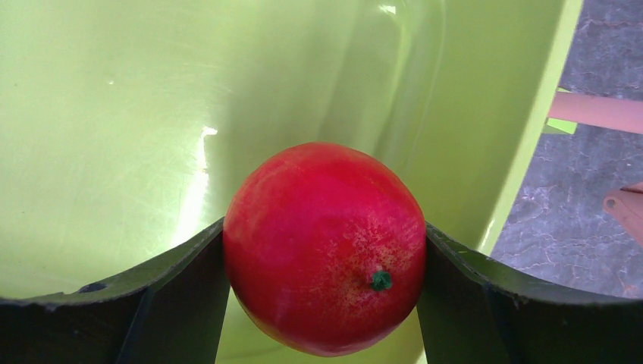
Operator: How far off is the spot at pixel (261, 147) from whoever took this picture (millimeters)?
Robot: About 186 millimeters
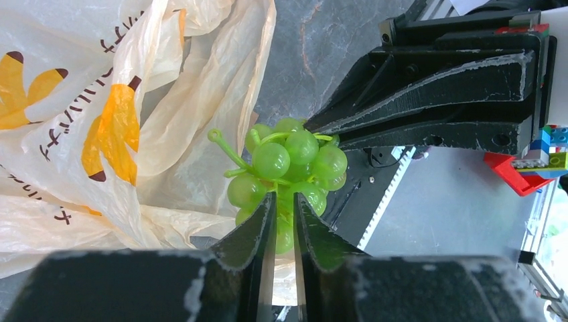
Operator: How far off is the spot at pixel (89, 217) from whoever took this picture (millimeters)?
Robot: About 195 millimeters
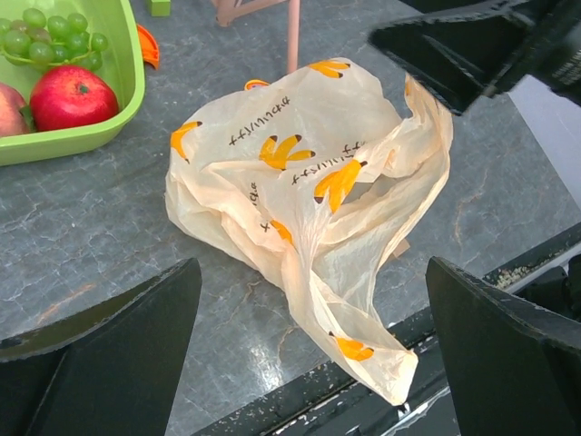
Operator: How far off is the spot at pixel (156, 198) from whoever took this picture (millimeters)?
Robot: About 443 millimeters
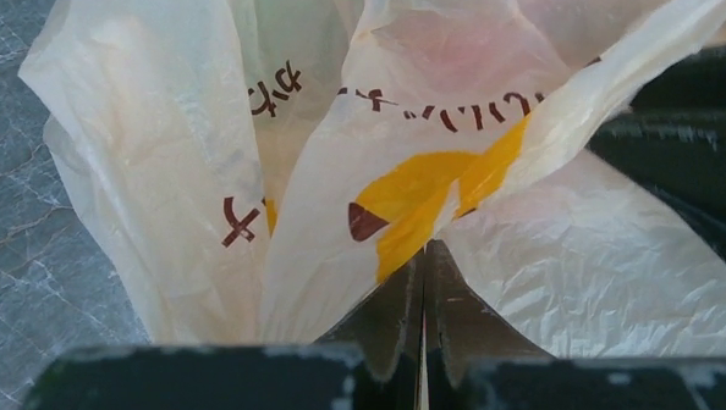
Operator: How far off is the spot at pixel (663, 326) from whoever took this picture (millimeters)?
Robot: About 157 millimeters
